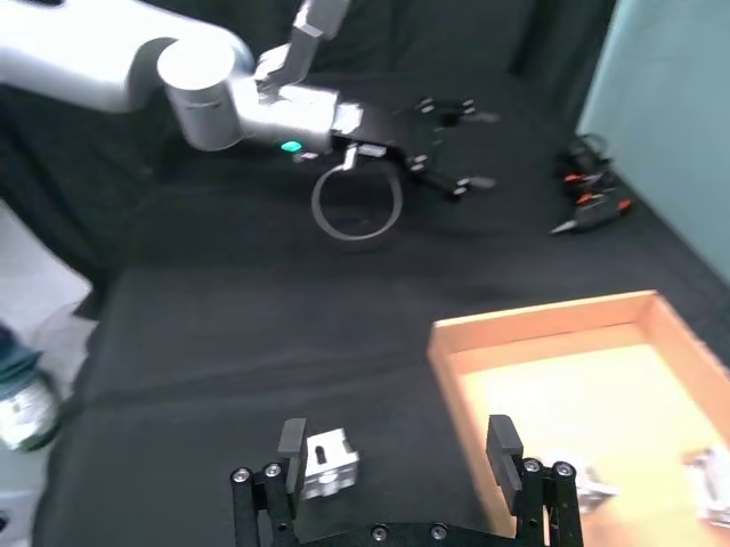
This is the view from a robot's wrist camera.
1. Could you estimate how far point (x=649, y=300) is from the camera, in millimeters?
~386 mm
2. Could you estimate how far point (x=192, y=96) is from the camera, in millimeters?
~366 mm
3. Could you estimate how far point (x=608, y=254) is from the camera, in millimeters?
~475 mm
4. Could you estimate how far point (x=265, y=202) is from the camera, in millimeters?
~500 mm
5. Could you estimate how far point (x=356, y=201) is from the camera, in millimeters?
~509 mm
